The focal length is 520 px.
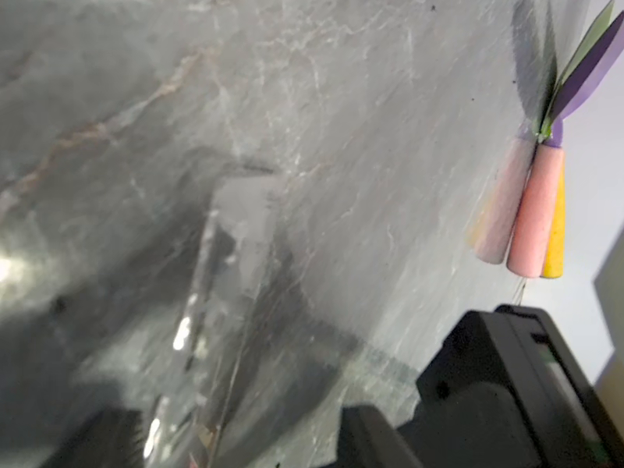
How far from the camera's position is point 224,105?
3.62 inches

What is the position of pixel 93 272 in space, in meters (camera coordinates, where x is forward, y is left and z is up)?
(0.079, 0.034, -0.006)

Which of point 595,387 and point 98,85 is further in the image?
point 595,387

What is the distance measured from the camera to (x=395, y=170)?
0.180 m

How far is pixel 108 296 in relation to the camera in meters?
0.083

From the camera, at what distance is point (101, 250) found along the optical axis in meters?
0.078

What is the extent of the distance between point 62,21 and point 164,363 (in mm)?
66

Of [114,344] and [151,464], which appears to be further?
[151,464]

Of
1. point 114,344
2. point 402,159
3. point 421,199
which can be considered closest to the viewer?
point 114,344

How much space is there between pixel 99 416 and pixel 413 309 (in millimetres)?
185

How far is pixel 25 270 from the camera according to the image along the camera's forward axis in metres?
0.068

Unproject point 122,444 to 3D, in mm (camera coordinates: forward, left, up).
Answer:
(86, 31, -31)

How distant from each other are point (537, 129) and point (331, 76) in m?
0.337

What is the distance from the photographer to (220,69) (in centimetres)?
8.7

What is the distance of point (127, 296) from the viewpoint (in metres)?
0.088

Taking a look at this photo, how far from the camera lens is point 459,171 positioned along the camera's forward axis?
256 mm

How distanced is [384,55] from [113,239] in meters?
0.096

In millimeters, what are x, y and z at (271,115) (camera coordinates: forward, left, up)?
(106, 9, 23)

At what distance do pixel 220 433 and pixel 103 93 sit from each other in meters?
0.093

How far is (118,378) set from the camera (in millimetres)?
94

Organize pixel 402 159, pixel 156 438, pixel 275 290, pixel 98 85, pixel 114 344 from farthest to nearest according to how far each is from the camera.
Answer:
pixel 402 159 → pixel 275 290 → pixel 156 438 → pixel 114 344 → pixel 98 85

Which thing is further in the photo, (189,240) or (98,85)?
(189,240)

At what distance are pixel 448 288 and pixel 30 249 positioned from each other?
0.272 meters
